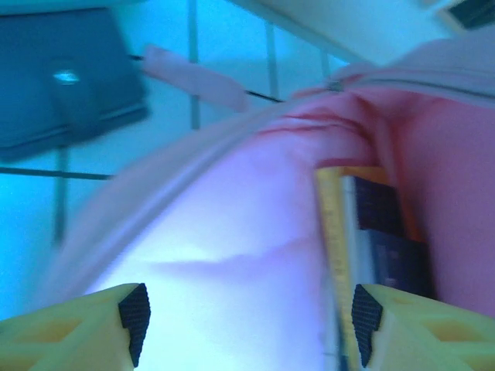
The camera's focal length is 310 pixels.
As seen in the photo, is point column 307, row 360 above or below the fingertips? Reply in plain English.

In the photo, point column 307, row 360 is below the fingertips.

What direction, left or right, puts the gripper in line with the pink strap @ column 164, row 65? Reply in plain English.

The pink strap @ column 164, row 65 is positioned to the gripper's left.

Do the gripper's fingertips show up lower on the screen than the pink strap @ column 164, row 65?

Yes.

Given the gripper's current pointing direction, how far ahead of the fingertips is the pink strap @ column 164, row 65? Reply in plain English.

Projected onto the approach axis, the distance from the fingertips to the pink strap @ column 164, row 65 comes to 208 mm.

